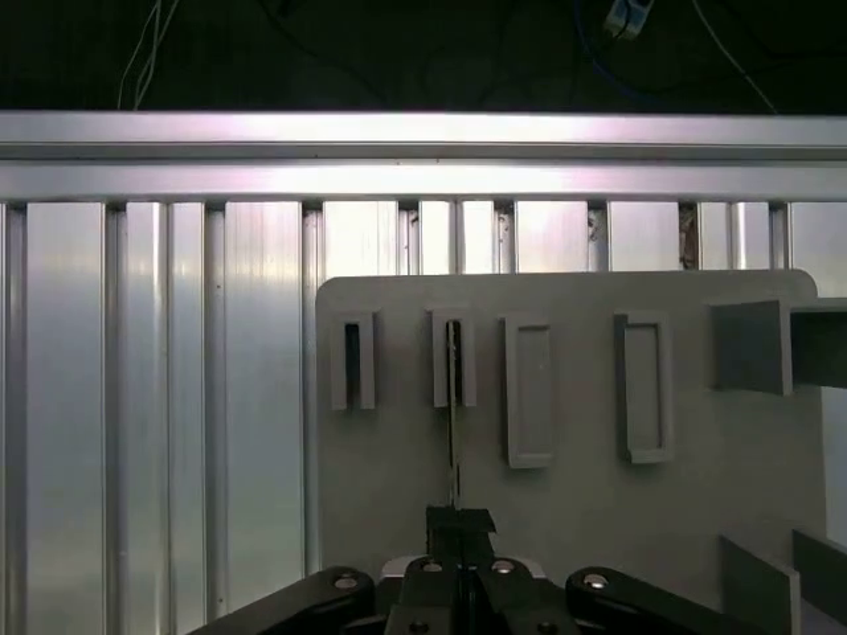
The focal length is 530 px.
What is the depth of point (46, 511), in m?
0.208
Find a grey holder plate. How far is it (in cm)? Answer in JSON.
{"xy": [606, 457], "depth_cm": 21.1}
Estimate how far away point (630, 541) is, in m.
0.211
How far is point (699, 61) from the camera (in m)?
1.078
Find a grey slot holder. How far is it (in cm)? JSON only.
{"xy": [642, 331], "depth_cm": 20.4}
